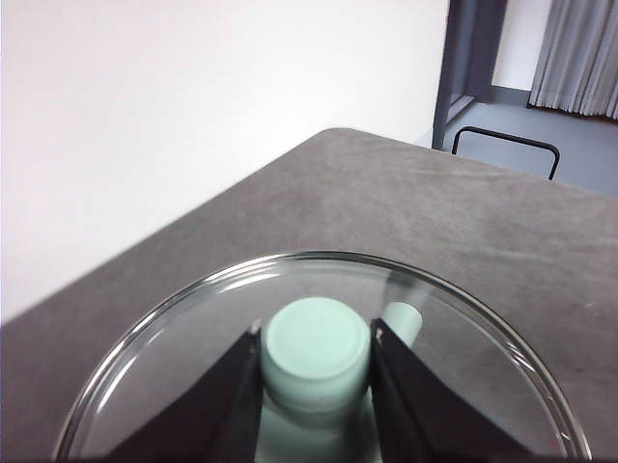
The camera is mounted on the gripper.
> Compare the spot at pixel (512, 439) with the mint-green knob at (318, 348): which one is closer to the camera?
a) the spot at pixel (512, 439)
b) the mint-green knob at (318, 348)
a
> distance from the spot at pixel (467, 397) to the spot at pixel (61, 372)?
a) 28 cm
b) 40 cm
b
> What's the front-to-back distance from the spot at pixel (271, 274) to the spot at pixel (406, 214), relative to the camera?
a) 94 cm
b) 400 cm
c) 45 cm
d) 193 cm
c
> How far into the scene is the spot at pixel (467, 397), counting from the camera?
a) 18 cm
b) 32 cm
a
